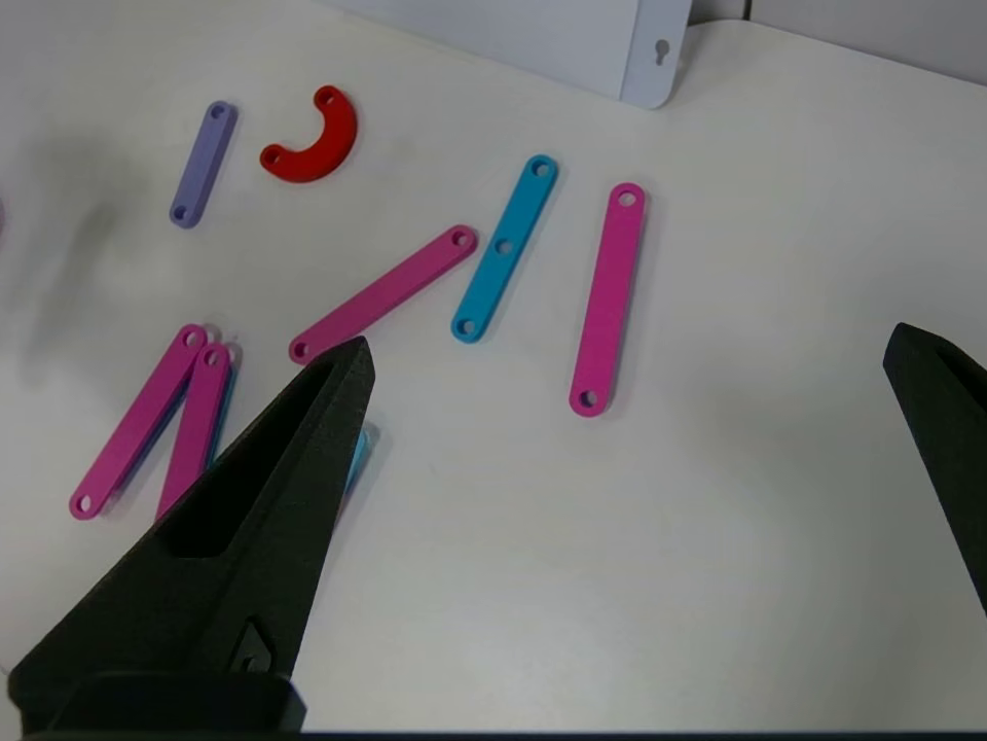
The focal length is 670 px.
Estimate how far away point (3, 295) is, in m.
0.443
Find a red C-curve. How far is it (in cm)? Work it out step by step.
Position in the image: (306, 166)
Endpoints: (282, 178), (350, 103)
Size in the image = √((350 - 282)² + (178 - 103)²) = 101 px
Real size ≈ 6.4 cm
Depth = focal length × real size / size in the image = 670 × 6.4 / 101 = 42.5 cm
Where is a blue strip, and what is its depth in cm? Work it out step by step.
Position in the image: (535, 183)
Endpoints: (462, 341), (548, 157)
Size in the image = √((548 - 462)² + (341 - 157)²) = 203 px
Real size ≈ 12.0 cm
Depth = focal length × real size / size in the image = 670 × 12.0 / 203 = 39.6 cm
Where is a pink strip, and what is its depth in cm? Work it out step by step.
Position in the image: (626, 209)
Endpoints: (586, 416), (631, 183)
Size in the image = √((631 - 586)² + (416 - 183)²) = 237 px
Real size ≈ 13.4 cm
Depth = focal length × real size / size in the image = 670 × 13.4 / 237 = 37.9 cm
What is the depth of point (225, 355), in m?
0.391
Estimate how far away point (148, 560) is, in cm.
8.1
